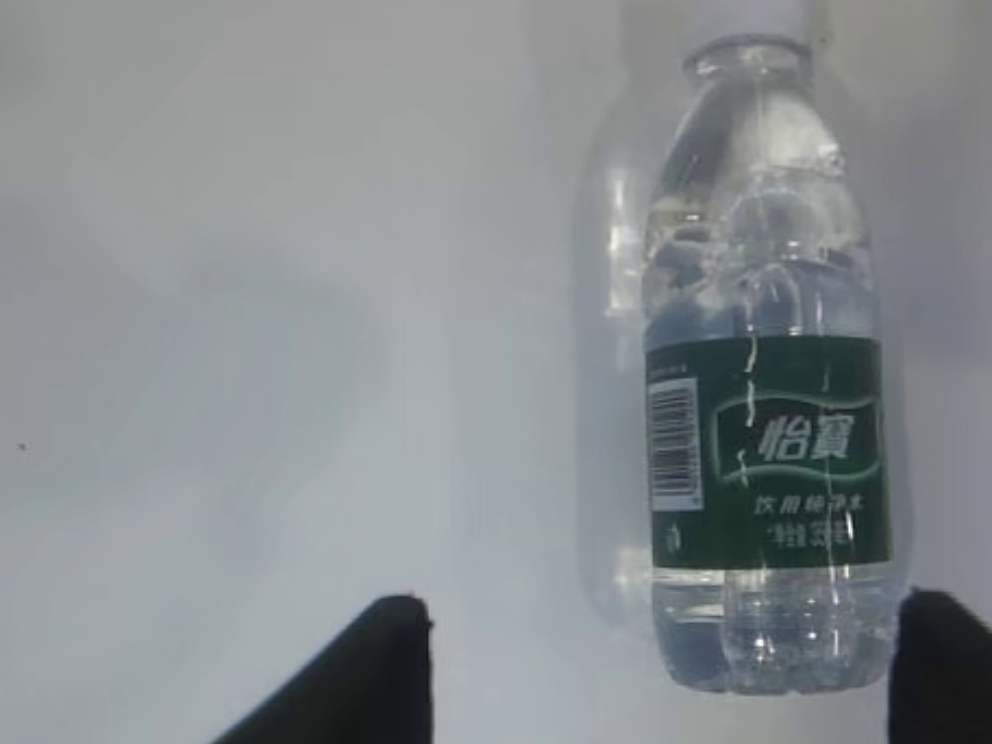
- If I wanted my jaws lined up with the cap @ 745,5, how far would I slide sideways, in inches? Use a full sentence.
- The side offset from the fingertips to the cap @ 745,5 works out to 0.9 in right.
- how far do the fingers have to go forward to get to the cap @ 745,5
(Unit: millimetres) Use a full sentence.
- Moving straight along its axis, the tool tip reaches the level of the cap @ 745,5 after 186 mm.
